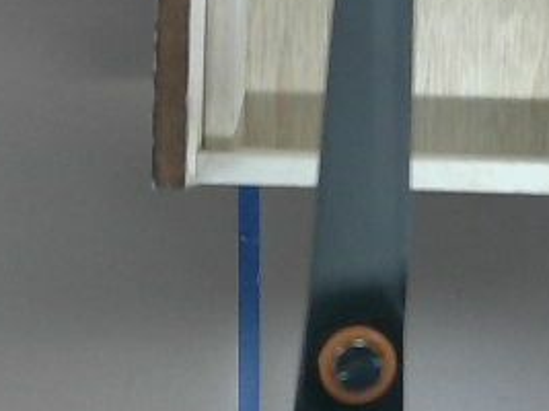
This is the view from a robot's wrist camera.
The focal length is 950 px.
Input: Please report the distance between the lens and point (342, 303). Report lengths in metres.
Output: Roughly 0.143 m from the viewpoint.
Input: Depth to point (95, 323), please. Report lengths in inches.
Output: Looks like 17.6 in.
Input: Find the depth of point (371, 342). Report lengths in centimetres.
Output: It's 14.1 cm away.
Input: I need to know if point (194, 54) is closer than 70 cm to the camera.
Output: Yes.
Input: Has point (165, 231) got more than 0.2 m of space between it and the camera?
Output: Yes.
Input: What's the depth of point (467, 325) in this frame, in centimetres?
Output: 45.8 cm from the camera.
